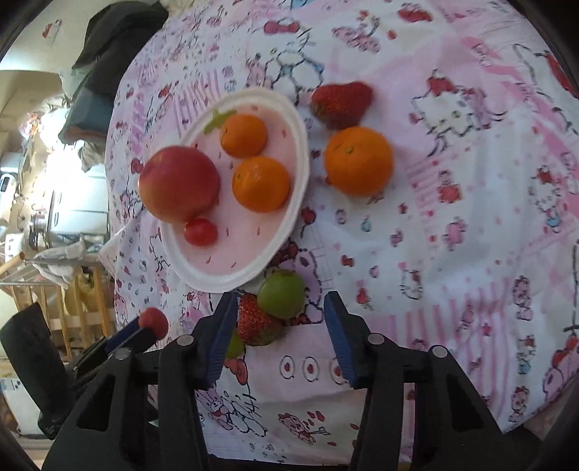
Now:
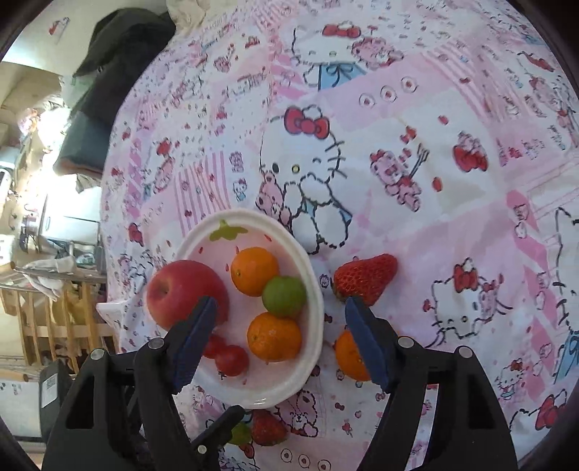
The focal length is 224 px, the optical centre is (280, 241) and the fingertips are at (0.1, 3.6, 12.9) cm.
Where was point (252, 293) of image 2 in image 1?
[239, 149]
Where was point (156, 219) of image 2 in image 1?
[157, 136]
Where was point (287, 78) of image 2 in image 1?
[266, 7]
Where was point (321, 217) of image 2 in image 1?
[298, 73]
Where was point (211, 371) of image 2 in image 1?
[199, 265]
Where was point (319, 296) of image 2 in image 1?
[304, 135]
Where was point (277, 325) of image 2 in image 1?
[261, 160]
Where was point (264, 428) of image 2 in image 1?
[252, 318]
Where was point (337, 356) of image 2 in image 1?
[331, 176]
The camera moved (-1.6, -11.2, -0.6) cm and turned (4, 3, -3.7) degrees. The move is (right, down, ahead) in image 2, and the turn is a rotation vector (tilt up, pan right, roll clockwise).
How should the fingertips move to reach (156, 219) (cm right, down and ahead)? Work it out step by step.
In image 1: (157, 136)
Lens distortion: too large to triangulate
Depth by eye ~ 26.8 cm
Right of the camera ~ -16.7 cm
Down from the camera ~ -2.9 cm
From the fingertips = (right, down, depth) - fingertips = (-16.7, -2.9, 26.8) - (0.1, 3.6, 12.9) = (-16.8, -6.5, 13.9) cm
Between the fingers? no
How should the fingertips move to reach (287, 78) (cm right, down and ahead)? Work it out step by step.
In image 1: (266, 7)
Lens distortion: too large to triangulate
Depth by eye ~ 18.9 cm
Right of the camera ~ 0.8 cm
Down from the camera ~ -17.0 cm
From the fingertips = (right, down, depth) - fingertips = (0.8, -17.0, 18.9) - (0.1, 3.6, 12.9) = (0.7, -20.6, 6.0) cm
Between the fingers? no
